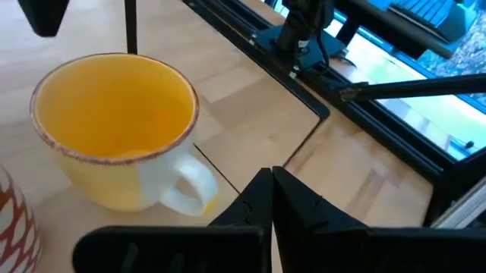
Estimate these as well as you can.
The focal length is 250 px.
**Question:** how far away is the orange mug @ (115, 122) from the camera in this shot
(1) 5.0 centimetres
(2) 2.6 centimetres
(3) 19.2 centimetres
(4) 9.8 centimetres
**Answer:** 3

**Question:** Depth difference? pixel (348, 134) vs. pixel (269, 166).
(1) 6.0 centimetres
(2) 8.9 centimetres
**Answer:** 2

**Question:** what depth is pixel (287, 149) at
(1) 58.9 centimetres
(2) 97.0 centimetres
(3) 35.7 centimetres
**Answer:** 3

